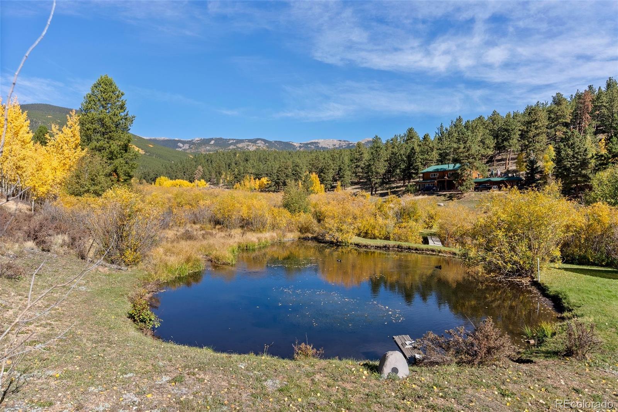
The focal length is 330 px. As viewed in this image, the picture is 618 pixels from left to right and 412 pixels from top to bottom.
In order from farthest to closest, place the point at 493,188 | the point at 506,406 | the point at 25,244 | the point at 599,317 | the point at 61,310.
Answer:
the point at 493,188
the point at 25,244
the point at 599,317
the point at 61,310
the point at 506,406

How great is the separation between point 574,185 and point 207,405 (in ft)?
246

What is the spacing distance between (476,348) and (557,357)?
4.01 meters

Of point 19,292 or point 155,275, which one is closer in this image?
point 19,292

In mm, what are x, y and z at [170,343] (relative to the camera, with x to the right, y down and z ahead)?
(-6260, 6199, 14766)

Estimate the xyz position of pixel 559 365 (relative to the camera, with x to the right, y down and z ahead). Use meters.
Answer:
(9.40, 5.98, 12.31)

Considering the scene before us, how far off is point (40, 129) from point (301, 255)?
59.9m

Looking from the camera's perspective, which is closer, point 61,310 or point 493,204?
point 61,310

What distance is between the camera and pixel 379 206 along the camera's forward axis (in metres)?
50.7

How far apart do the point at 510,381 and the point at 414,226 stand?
36.4 meters

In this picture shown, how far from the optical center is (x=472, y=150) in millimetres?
75938

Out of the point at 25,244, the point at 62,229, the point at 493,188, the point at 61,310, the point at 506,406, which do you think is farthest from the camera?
the point at 493,188

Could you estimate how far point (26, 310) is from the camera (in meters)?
2.88

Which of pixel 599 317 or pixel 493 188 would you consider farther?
pixel 493 188

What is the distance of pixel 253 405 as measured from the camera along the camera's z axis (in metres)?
8.88

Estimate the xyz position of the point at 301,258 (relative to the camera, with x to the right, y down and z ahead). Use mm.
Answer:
(-833, 6125, 38188)

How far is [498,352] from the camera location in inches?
486

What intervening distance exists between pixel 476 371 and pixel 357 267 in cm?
2273

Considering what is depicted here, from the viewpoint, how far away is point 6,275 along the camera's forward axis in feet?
50.5

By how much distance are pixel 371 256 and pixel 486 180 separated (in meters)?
52.2

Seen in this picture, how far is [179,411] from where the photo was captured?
27.2ft

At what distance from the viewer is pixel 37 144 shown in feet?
117

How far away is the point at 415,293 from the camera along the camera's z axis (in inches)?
1010
